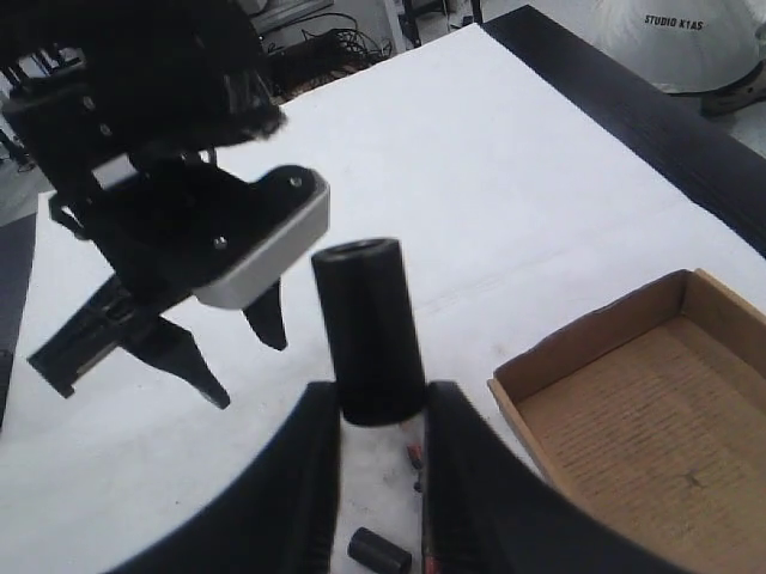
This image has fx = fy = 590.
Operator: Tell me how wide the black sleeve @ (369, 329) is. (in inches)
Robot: 0.7
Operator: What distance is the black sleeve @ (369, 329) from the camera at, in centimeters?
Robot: 11.1
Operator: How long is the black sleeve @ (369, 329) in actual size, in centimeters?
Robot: 3.6
